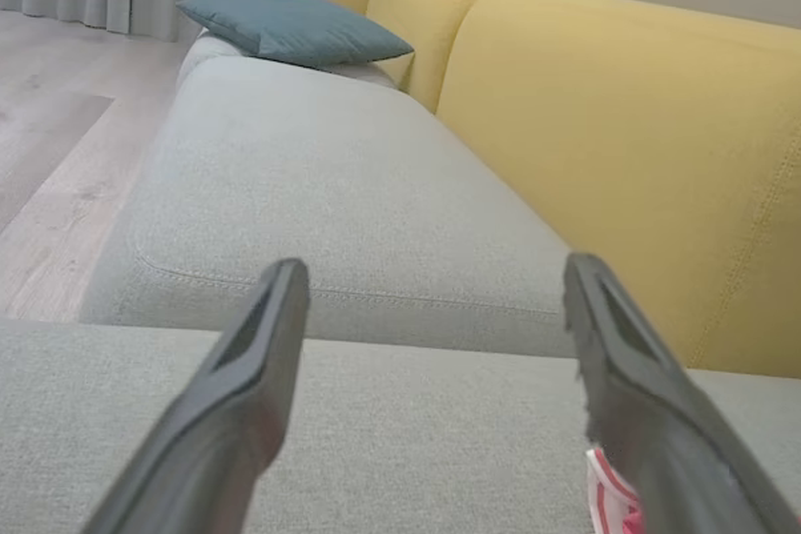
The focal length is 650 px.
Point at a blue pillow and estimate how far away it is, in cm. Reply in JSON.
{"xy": [298, 29], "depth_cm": 162.0}
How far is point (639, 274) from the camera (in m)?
0.787
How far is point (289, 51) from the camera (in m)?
1.579
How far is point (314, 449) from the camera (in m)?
0.340
